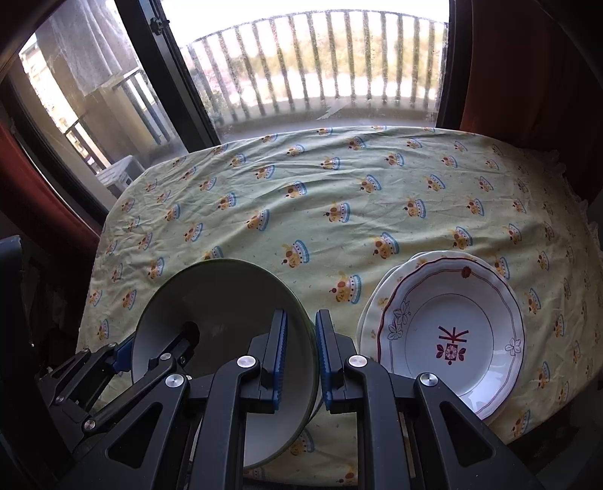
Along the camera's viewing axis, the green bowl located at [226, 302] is 138 millimeters out.
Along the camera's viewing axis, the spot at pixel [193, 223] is 363 millimeters out.
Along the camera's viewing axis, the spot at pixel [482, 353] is 176 millimeters out.
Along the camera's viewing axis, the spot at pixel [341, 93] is 518 millimeters out.
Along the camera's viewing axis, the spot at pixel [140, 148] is 1866 millimeters out.
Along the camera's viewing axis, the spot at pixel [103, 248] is 383 millimeters out.
